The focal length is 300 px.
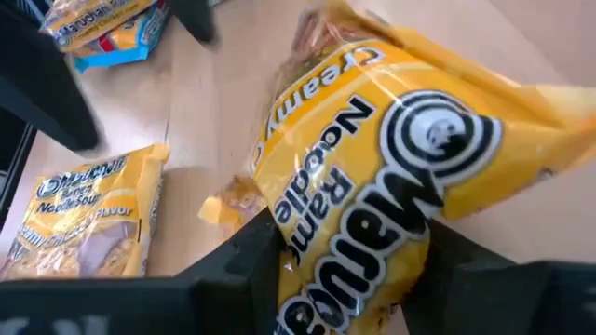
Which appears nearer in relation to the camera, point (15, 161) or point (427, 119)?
point (427, 119)

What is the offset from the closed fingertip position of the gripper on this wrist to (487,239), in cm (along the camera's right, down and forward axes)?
(6.6, 1.0, 1.2)

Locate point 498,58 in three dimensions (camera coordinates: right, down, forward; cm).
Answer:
(10.2, -5.6, 15.2)

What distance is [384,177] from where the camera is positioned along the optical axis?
0.07 metres

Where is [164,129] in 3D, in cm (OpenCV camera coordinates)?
(-11.1, -3.2, 25.2)

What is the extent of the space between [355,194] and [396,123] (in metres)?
0.02

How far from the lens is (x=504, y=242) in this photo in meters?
0.12

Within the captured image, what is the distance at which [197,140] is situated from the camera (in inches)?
8.94

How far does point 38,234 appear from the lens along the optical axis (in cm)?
20.5

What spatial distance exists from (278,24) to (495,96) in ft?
0.69

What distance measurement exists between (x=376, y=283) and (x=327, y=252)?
0.01m

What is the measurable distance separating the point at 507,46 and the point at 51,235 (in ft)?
0.96

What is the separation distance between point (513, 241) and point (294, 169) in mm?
95

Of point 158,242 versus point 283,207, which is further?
point 158,242

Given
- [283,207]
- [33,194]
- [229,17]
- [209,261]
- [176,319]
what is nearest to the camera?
[176,319]

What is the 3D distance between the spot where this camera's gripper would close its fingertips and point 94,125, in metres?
0.10

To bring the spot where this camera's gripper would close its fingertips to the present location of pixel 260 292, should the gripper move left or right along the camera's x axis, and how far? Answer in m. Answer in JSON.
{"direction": "left", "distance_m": 0.019}

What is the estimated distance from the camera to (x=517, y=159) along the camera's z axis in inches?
2.41

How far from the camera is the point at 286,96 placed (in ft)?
0.32

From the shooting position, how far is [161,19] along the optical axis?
0.33 meters

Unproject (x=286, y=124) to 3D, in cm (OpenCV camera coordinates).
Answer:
(-0.3, -1.3, 9.1)

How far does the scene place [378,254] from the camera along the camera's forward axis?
0.231 feet

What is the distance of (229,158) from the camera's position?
0.20 m

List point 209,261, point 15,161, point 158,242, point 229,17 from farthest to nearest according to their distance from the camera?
point 15,161
point 229,17
point 158,242
point 209,261

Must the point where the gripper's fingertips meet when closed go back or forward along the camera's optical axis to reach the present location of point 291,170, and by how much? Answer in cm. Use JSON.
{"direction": "back", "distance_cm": 2.4}
